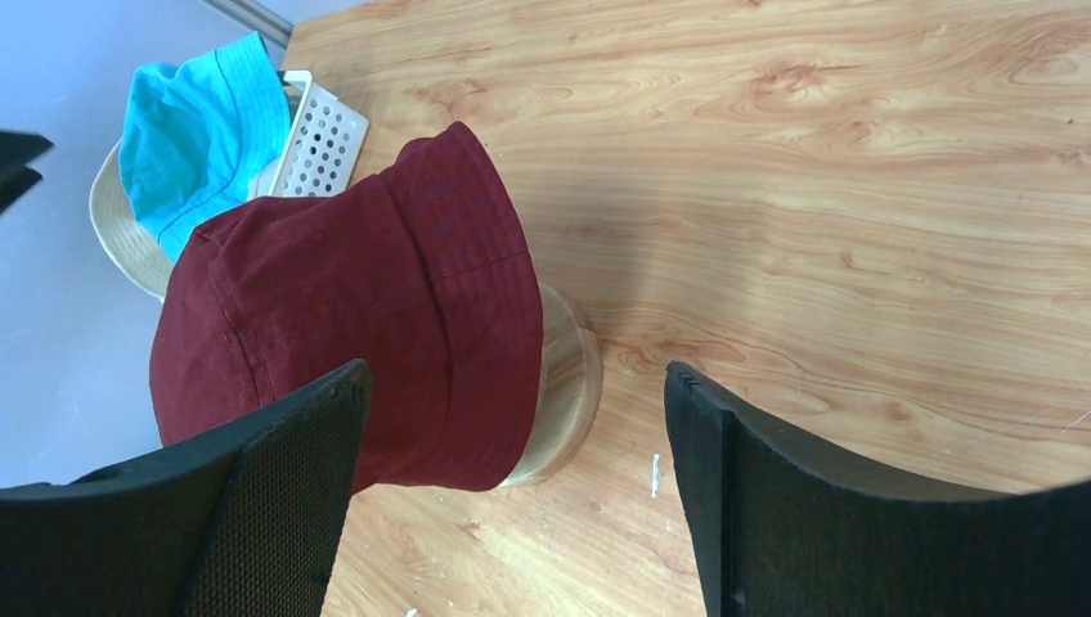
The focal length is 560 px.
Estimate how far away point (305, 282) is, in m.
0.220
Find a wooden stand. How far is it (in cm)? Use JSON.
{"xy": [570, 395], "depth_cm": 36.3}
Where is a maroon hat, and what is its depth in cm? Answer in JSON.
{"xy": [380, 273], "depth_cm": 23.4}
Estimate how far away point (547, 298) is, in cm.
39.2
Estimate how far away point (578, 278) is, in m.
0.405
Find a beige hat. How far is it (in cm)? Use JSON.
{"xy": [126, 241], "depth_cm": 64.6}
